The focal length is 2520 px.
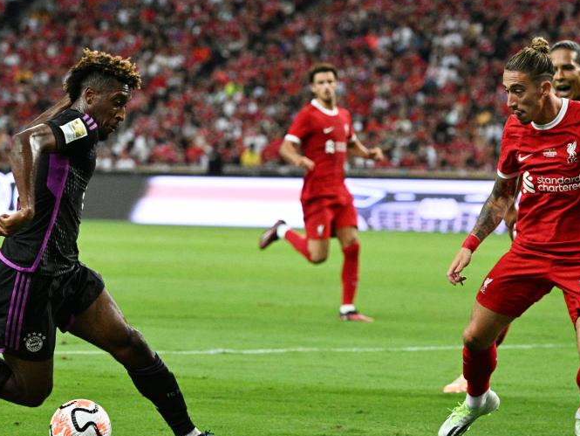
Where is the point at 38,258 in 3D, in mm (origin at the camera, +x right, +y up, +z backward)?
(-1258, -201, -12627)

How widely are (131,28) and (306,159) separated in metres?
52.5

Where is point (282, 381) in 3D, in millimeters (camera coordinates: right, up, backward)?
(-57, -1183, -18318)

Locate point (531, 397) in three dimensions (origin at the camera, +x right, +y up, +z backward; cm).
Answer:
(165, -122, -1729)

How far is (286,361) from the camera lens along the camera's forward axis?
2038 cm

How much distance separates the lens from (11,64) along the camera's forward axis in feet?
260

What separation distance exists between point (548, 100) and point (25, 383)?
3197 millimetres

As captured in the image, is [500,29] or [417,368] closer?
[417,368]

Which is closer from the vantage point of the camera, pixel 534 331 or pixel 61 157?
pixel 61 157

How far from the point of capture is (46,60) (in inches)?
3089

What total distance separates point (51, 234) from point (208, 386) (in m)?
5.18

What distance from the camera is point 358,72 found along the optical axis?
69.5 m

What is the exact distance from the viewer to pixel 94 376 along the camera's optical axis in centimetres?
1855

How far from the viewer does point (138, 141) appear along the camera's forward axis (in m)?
69.1

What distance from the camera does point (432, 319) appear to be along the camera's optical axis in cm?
2681

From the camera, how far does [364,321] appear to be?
26094mm

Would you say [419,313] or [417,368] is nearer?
[417,368]

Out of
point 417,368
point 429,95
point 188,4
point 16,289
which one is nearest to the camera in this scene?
point 16,289

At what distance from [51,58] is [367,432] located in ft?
213

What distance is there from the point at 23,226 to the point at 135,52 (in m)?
65.4

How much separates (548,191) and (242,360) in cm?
707

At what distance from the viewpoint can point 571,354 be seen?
71.8 feet

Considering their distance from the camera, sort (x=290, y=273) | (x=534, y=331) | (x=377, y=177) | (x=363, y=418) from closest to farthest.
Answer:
(x=363, y=418), (x=534, y=331), (x=290, y=273), (x=377, y=177)
